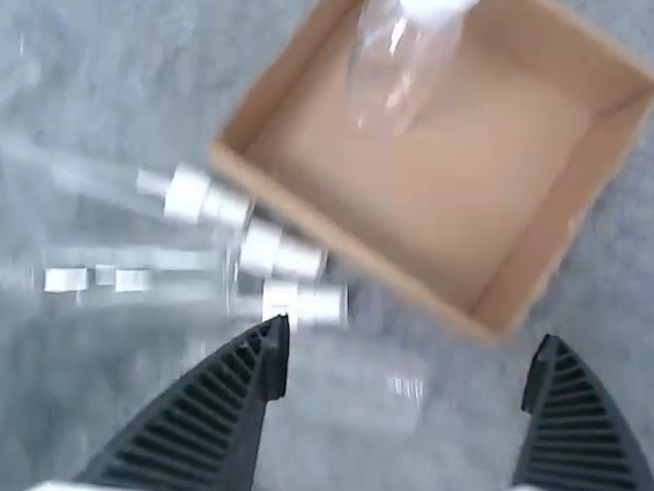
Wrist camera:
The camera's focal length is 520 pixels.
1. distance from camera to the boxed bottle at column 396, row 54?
roughly 21.4 centimetres
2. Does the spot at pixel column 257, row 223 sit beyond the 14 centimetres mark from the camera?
yes
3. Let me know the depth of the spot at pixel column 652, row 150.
roughly 30.7 centimetres
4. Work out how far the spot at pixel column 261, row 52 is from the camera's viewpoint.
roughly 29.8 centimetres
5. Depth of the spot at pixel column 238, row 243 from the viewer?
roughly 27.1 centimetres
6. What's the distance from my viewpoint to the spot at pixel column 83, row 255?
roughly 26.9 centimetres
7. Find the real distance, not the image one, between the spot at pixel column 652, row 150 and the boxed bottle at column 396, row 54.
roughly 19.0 centimetres
